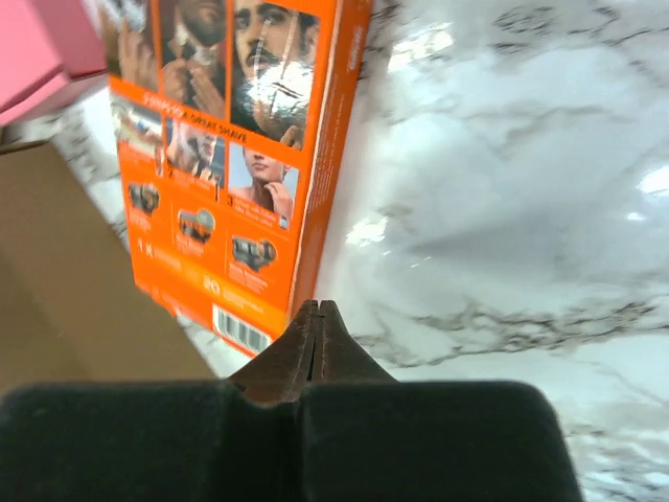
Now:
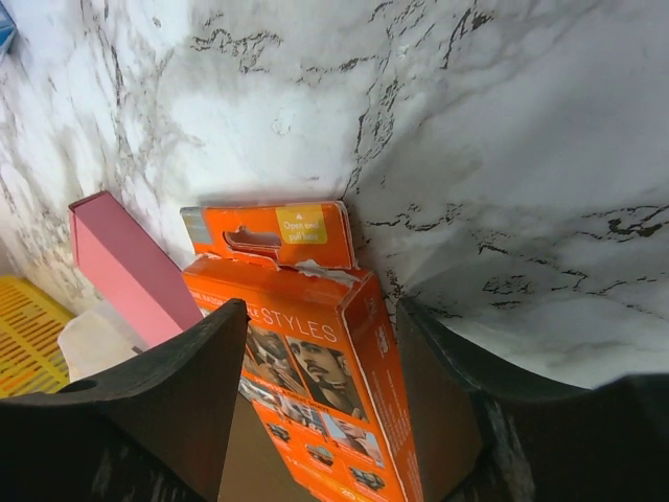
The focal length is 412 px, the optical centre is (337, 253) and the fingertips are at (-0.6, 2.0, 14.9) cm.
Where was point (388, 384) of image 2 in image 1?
[336, 115]
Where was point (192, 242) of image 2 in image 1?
out of view
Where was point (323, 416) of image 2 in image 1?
[232, 152]
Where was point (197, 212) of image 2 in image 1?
out of view
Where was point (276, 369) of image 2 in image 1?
[191, 70]
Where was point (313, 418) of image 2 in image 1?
[213, 159]
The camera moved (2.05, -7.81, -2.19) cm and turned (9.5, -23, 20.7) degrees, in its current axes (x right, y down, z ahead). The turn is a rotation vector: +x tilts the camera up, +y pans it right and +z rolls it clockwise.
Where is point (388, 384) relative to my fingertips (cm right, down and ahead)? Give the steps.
Same point in image 1: (336, 115)
Lens distortion: small
Corrected for the turn = (336, 115) rotated by (-9.5, 23, -20.7) degrees = (464, 160)
Parallax in y = 160 − 384 = -224 px
Pixels from centre = 160 − 253 = -93 px
Depth = (focal length × move down − pixels from centre × move ahead) / parallax = (412 × (-7.81) − (-93) × (-2.19)) / (-224) = (-3217.72 − 203.67) / (-224) = -3421.39 / (-224) = 15.3 cm
Right of the camera = (x − centre x) × depth / focal length = (388 − 337) × 15.3 / 412 = 1.9 cm
Down from the camera = (y − centre y) × depth / focal length = (384 − 253) × 15.3 / 412 = 4.9 cm
Offset = (right, down, depth) − fingertips = (1.9, 4.9, 15.3) − (-0.6, 2.0, 14.9) = (2.5, 2.9, 0.4) cm
Is that point where the fingertips would close? no
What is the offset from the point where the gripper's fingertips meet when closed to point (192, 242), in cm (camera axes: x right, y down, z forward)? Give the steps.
Same point in image 1: out of view, so can't triangulate
Depth ≈ 19.7 cm
Right of the camera = (x − centre x) × depth / focal length = (192 − 337) × 19.7 / 412 = -6.9 cm
Down from the camera = (y − centre y) × depth / focal length = (242 − 253) × 19.7 / 412 = -0.5 cm
Offset = (right, down, depth) − fingertips = (-6.9, -0.5, 19.7) − (-0.6, 2.0, 14.9) = (-6.3, -2.5, 4.8) cm
Is that point where the fingertips would close? no
